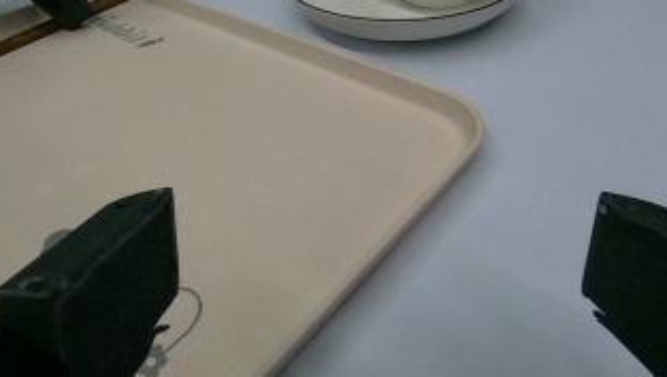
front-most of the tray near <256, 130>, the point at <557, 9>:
the tray near <256, 130>
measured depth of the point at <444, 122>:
242 mm
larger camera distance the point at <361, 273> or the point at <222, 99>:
the point at <222, 99>
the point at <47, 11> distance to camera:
348 mm
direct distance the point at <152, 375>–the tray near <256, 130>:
133 mm
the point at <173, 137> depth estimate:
254 mm
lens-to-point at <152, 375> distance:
163 mm
